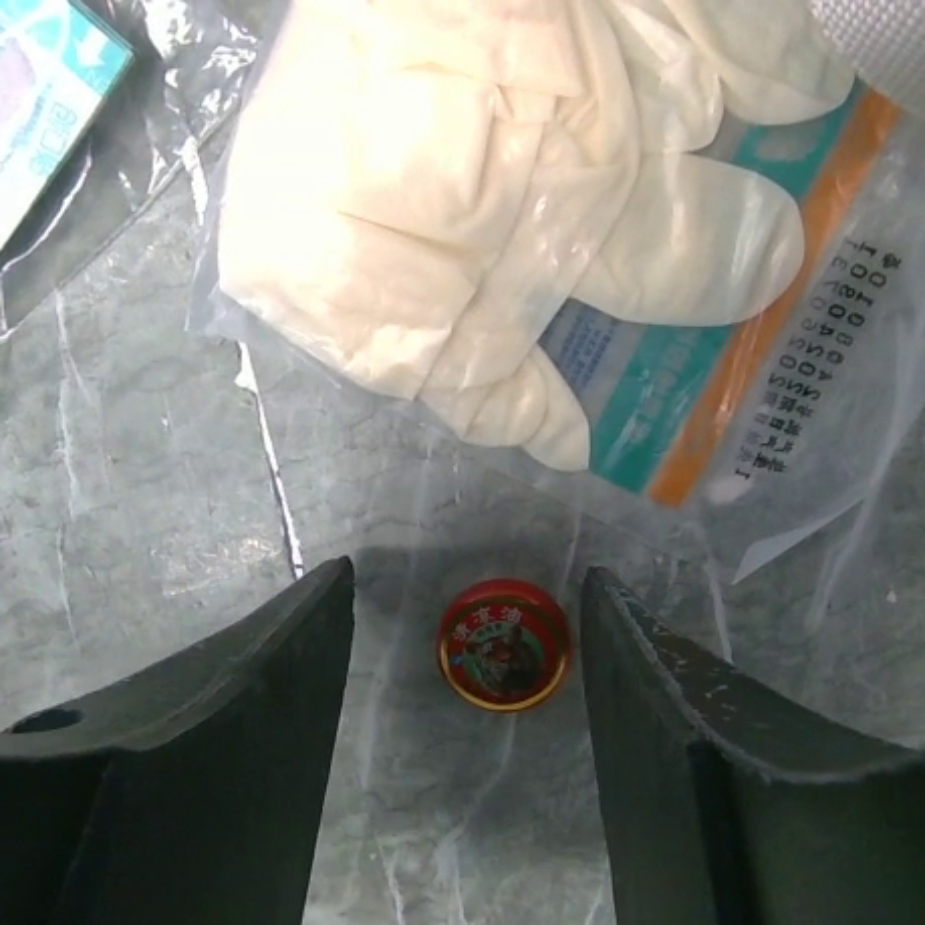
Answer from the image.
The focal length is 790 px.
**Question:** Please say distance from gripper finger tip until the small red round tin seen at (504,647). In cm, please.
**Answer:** 1.5 centimeters.

